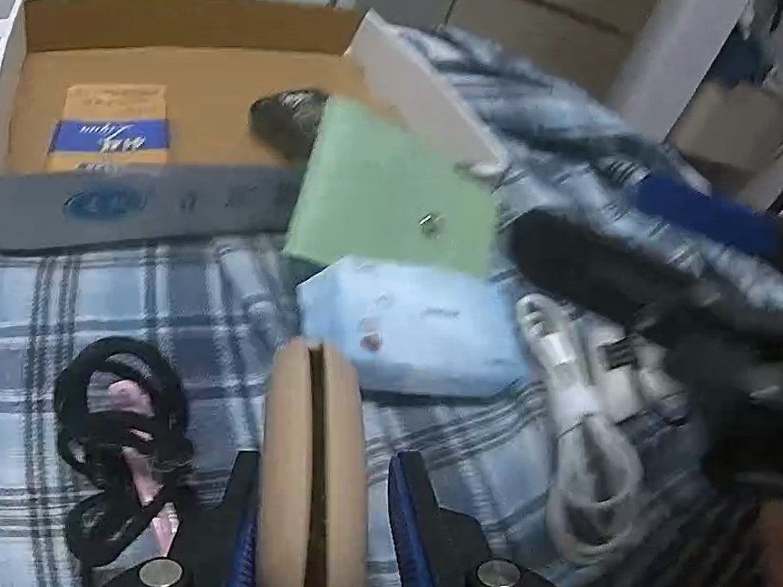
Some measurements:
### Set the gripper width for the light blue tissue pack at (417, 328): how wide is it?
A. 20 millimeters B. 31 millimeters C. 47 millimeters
C

